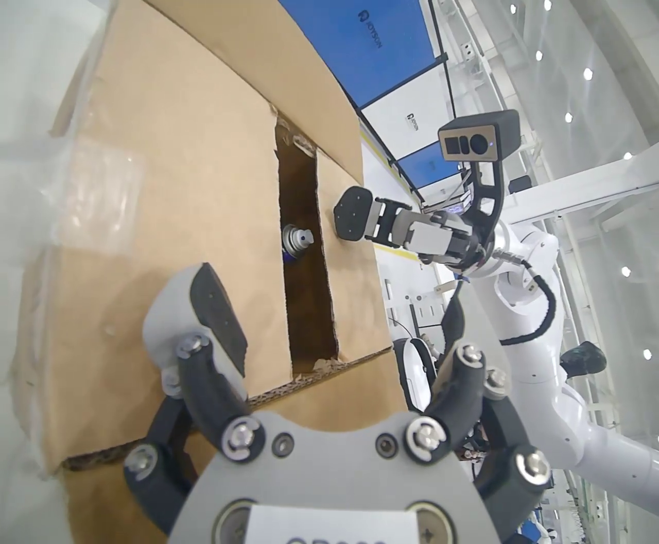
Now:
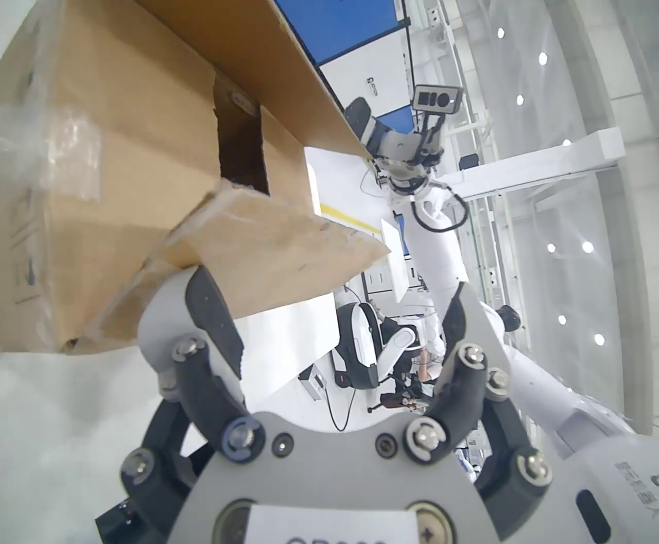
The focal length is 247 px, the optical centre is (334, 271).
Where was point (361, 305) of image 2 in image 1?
[413, 341]
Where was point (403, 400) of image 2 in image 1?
[465, 452]
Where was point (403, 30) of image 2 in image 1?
[441, 65]
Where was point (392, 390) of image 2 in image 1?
hidden
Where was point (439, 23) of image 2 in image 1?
[474, 56]
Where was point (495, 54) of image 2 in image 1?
[535, 76]
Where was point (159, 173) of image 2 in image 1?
[208, 218]
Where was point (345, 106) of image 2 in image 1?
[385, 143]
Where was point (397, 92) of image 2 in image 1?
[438, 125]
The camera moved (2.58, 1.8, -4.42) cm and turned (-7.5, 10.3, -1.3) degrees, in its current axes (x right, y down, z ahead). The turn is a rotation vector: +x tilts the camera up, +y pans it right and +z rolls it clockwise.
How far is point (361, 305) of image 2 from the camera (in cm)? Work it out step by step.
Match in image 1: (413, 341)
Lens distortion: small
Corrected for the turn = (413, 341) rotated by (7.5, -10.3, 1.3) degrees = (364, 306)
Parallax in x = 364 - 361 = 3 px, too small to triangulate
Depth by eye ≈ 214.5 cm
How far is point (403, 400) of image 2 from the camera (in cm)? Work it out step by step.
Match in image 1: (465, 452)
Lens distortion: too large to triangulate
Depth by eye ≈ 251.4 cm
